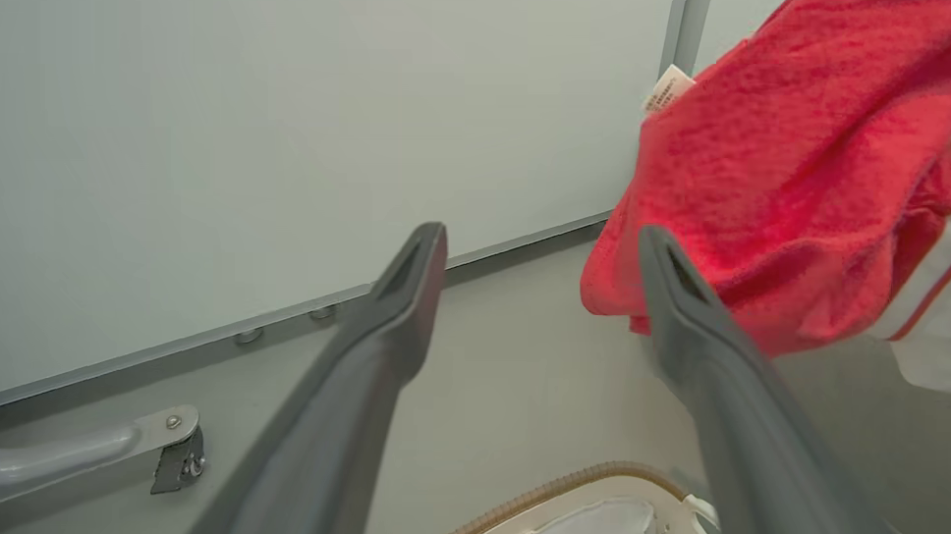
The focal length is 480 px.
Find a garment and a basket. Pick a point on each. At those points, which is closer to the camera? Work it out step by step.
Garment: at (800, 178), depth ≈ 15.8 cm
Basket: at (617, 480), depth ≈ 42.0 cm
Depths: 15.8 < 42.0
Closer: garment
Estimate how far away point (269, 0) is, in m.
0.457
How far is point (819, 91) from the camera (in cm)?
15.4
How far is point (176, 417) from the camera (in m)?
0.509
